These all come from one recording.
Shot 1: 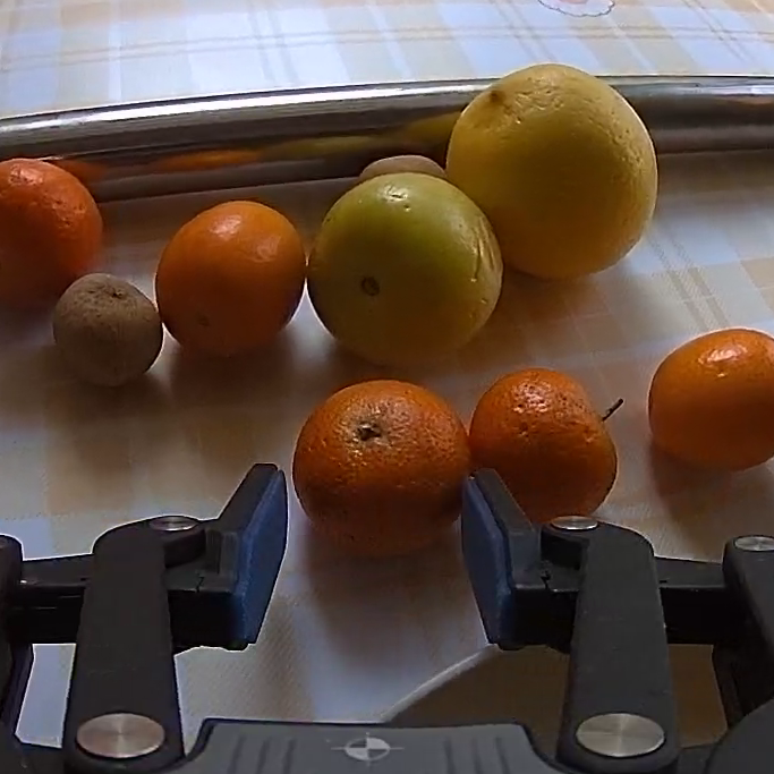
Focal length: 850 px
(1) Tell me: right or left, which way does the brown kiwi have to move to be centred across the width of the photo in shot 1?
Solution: Right.
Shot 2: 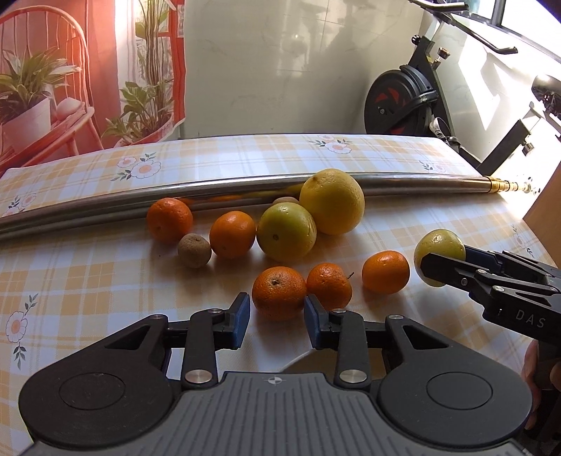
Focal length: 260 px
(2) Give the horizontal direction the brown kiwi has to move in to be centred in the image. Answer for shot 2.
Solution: Right.
